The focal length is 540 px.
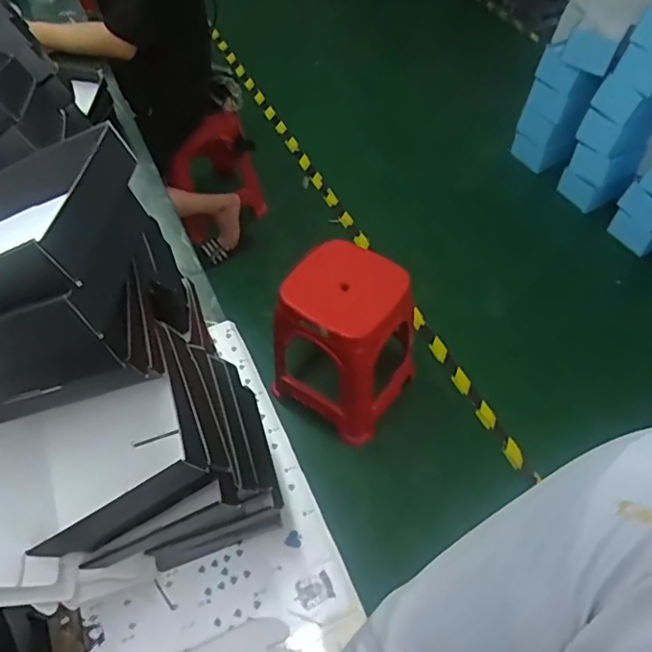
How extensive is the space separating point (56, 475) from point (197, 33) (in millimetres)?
1449

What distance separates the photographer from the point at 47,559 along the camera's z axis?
45.3 centimetres

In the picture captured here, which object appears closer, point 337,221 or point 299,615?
point 299,615

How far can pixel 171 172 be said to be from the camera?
1857 millimetres

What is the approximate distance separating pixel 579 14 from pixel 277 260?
50.02 inches

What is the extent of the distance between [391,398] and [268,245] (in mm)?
852

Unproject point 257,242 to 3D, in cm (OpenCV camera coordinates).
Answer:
(-25.5, -31.3, 206.7)

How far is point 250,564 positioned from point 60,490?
0.902 feet

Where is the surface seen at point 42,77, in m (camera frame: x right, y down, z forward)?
(-0.344, -0.302, 0.683)

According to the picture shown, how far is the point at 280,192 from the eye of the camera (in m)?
2.214

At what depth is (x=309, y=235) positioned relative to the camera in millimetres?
2140

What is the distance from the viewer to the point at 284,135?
98.09 inches

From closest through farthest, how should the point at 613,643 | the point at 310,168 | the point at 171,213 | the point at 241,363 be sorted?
the point at 613,643 → the point at 241,363 → the point at 171,213 → the point at 310,168

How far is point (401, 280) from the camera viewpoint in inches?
53.22

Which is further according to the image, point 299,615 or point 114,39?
point 114,39

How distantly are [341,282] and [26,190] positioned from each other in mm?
918

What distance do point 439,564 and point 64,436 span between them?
39.1 centimetres

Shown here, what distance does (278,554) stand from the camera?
687 mm

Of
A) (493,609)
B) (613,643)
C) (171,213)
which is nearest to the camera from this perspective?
(613,643)

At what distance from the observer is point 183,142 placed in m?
1.813

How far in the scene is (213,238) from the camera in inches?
77.04

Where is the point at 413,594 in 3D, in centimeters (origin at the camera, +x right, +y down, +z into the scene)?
(6.0, 18.4, 36.3)

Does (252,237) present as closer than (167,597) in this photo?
No
